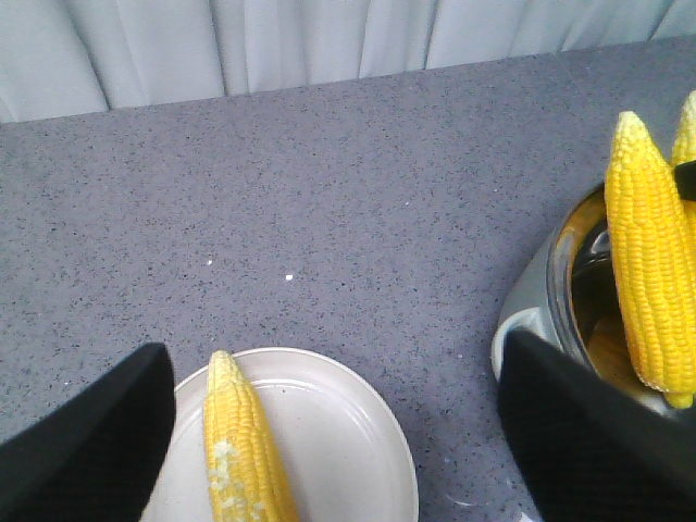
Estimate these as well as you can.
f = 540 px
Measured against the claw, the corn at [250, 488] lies left.
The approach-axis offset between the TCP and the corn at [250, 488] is 6.0 inches.
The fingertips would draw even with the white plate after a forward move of 8.3 inches.
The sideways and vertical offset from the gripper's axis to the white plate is 0.3 inches right and 8.1 inches down.
